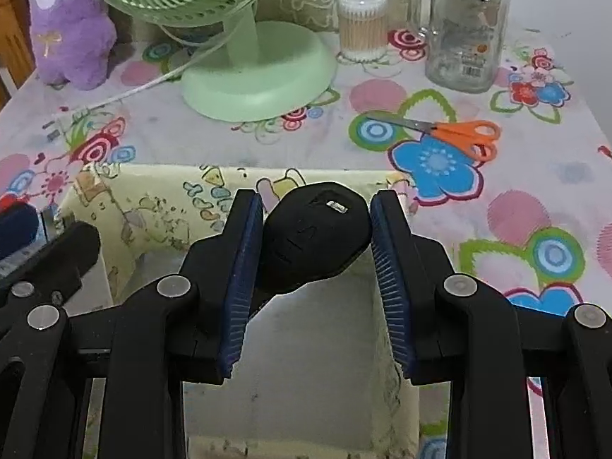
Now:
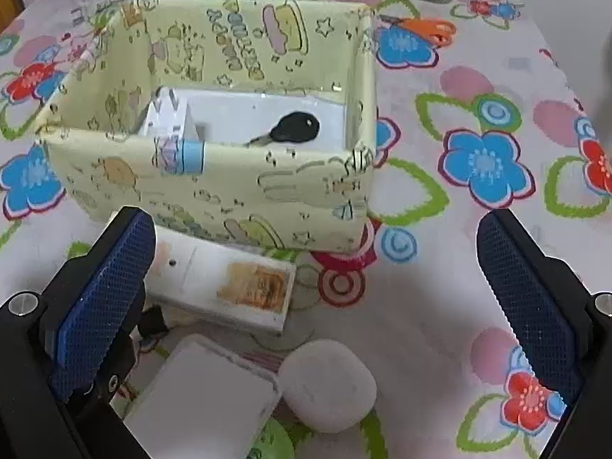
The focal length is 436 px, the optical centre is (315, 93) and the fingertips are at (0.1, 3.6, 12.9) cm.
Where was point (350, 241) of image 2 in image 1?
out of view
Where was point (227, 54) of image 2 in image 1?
[217, 229]
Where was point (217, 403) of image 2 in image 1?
out of view
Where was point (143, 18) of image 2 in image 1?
[106, 187]
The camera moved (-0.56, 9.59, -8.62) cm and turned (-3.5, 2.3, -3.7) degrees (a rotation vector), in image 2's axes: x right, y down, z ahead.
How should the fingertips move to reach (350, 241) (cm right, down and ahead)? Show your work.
Same point in image 1: out of view, so can't triangulate
Depth ≈ 24.9 cm
Right of the camera ≈ 2.1 cm
Down from the camera ≈ 8.8 cm
Offset = (right, down, depth) − fingertips = (2.1, 8.8, 24.9) − (0.1, 3.6, 12.9) = (2.0, 5.2, 12.0) cm
Between the fingers? no
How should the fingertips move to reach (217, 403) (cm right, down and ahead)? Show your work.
Same point in image 1: out of view, so can't triangulate
Depth ≈ 16.4 cm
Right of the camera ≈ -4.6 cm
Down from the camera ≈ 14.6 cm
Offset = (right, down, depth) − fingertips = (-4.6, 14.6, 16.4) − (0.1, 3.6, 12.9) = (-4.7, 11.0, 3.5) cm
Between the fingers? no
